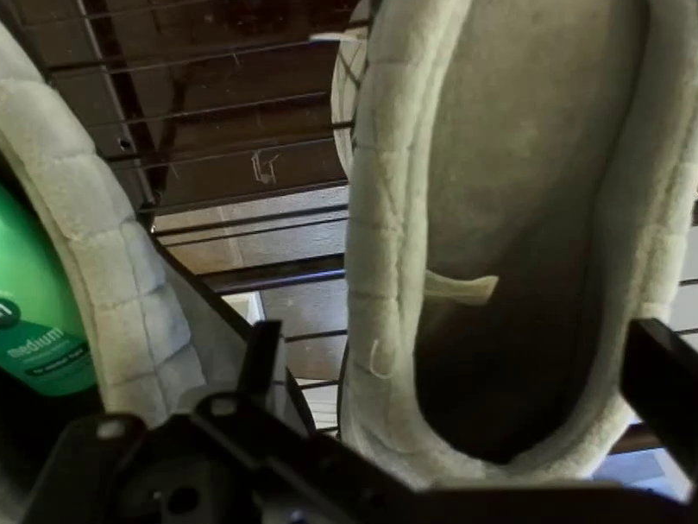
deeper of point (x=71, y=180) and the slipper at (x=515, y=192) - the slipper at (x=515, y=192)
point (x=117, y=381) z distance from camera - 16.2 cm
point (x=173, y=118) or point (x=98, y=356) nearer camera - point (x=98, y=356)
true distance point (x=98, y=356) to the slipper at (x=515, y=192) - 12.1 cm
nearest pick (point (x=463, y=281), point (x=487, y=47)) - point (x=487, y=47)
